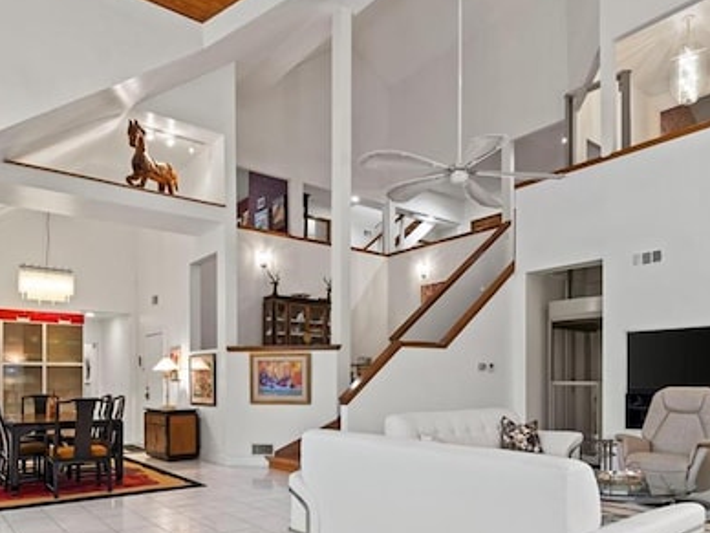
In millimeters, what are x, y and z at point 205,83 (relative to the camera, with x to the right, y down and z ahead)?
(-2214, -2746, 10088)

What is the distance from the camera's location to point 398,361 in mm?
7646

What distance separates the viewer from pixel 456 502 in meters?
2.93

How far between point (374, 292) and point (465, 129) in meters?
3.47

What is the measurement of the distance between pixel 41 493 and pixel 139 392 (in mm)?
4850

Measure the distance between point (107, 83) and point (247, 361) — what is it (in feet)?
13.9

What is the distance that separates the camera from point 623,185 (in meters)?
7.10

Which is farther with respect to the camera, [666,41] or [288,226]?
[288,226]

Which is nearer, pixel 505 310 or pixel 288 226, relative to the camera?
pixel 505 310

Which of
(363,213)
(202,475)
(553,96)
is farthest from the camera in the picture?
(363,213)

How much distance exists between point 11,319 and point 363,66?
803 cm

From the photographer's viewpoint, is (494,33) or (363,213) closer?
(494,33)

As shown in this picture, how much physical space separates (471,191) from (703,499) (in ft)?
12.2

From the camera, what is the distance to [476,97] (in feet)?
39.7

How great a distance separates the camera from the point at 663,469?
17.7 feet

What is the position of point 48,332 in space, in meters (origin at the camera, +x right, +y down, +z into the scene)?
(-5.51, 1.20, 12.34)

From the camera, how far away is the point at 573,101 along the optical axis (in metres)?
9.63

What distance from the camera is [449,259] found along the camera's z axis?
36.1 feet

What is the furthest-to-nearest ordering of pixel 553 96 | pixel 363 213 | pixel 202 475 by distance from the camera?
pixel 363 213 > pixel 553 96 > pixel 202 475

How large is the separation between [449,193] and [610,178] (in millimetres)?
6681

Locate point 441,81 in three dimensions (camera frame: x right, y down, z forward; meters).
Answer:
(1.70, -3.58, 12.64)

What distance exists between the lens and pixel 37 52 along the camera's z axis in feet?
20.3

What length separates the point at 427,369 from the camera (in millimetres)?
7819
